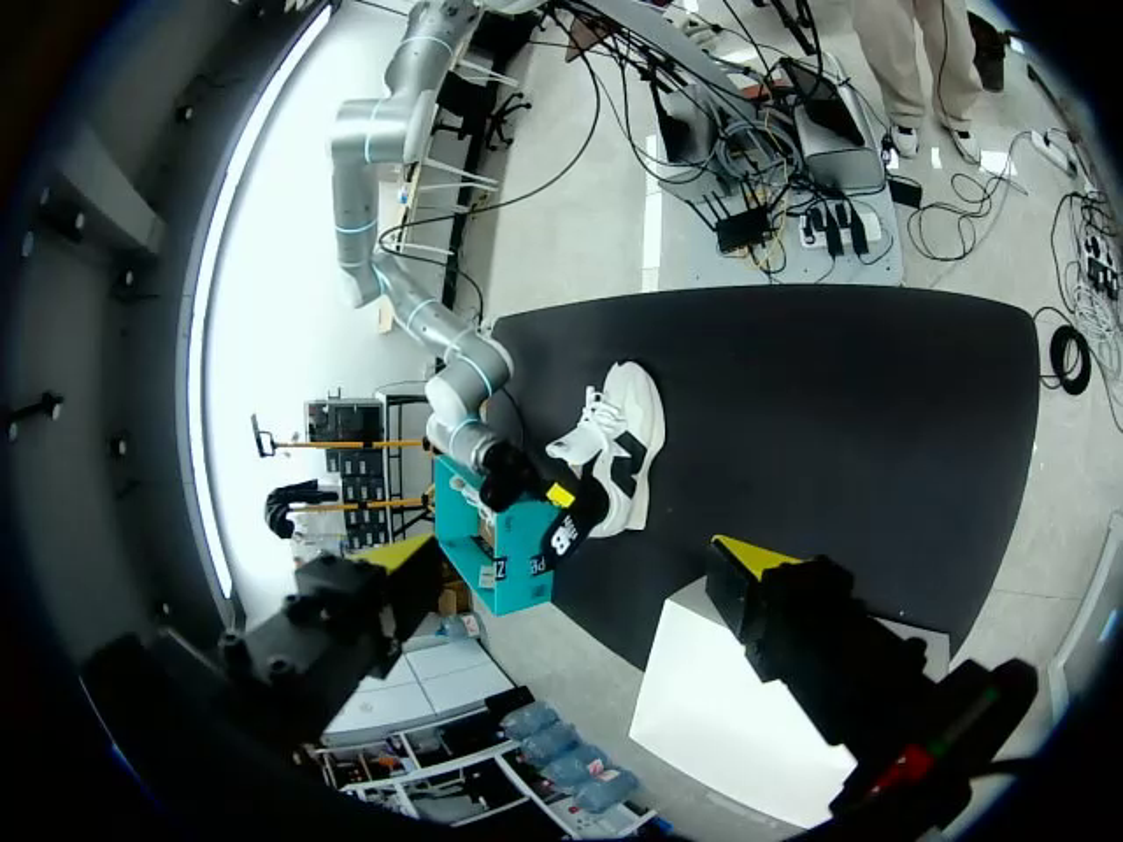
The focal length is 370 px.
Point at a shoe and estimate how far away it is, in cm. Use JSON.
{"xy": [618, 434], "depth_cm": 55.4}
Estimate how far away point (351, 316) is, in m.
2.885
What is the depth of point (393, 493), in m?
3.257
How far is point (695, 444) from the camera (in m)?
0.530
